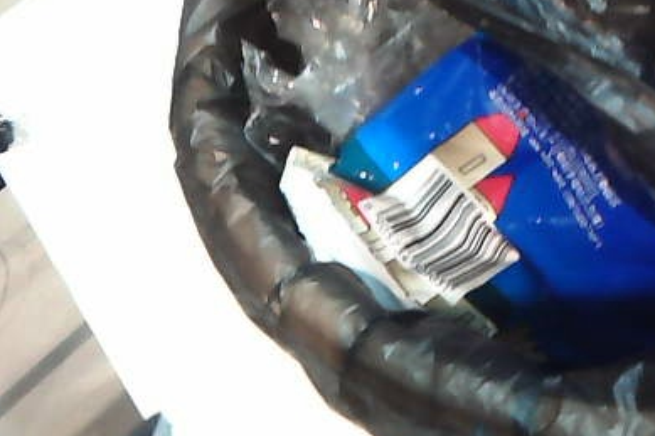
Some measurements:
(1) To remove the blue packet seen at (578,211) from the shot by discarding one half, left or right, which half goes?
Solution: Right
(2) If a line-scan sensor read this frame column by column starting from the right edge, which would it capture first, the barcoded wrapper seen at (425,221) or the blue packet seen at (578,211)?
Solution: The blue packet
